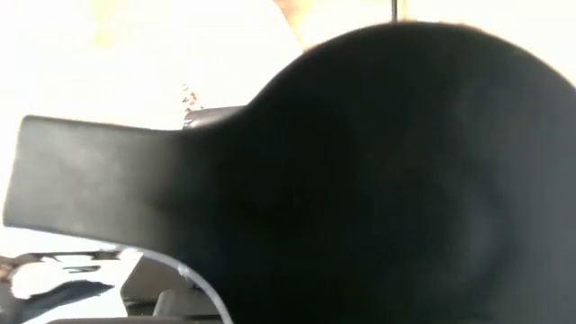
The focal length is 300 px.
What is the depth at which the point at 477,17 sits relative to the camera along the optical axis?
238 millimetres

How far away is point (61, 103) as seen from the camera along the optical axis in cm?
59.6

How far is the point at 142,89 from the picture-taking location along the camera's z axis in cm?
53.5

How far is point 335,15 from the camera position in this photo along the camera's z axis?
0.31 meters

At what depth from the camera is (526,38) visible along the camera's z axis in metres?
0.22

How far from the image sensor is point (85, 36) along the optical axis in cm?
61.0

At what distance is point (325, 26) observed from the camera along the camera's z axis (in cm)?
31.9

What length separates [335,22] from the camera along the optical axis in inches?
12.27
